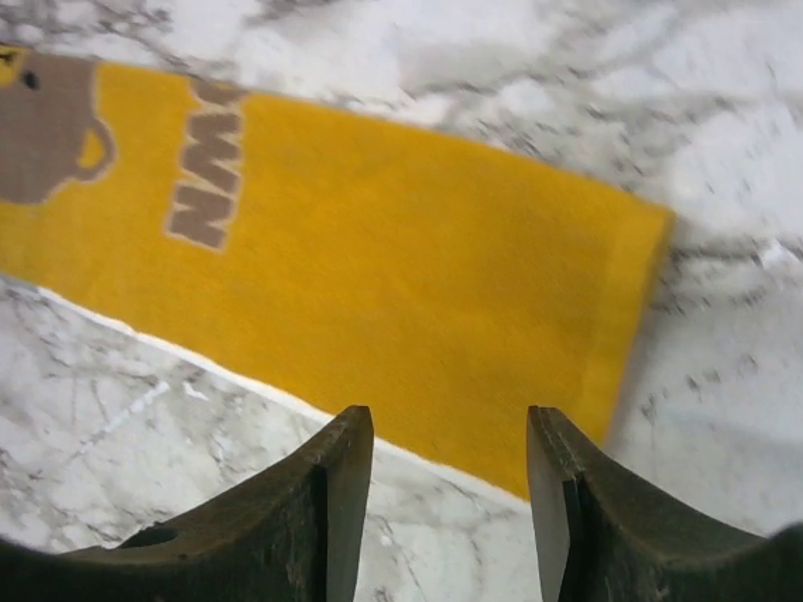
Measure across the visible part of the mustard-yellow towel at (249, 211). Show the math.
Actual size ≈ 12.7 cm
Endpoints: (201, 353), (288, 100)
Apparent size = √((288 - 201)² + (353 - 100)²) = 268 px
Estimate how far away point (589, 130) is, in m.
0.22
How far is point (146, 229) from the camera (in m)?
0.30
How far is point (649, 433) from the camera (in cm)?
21.9
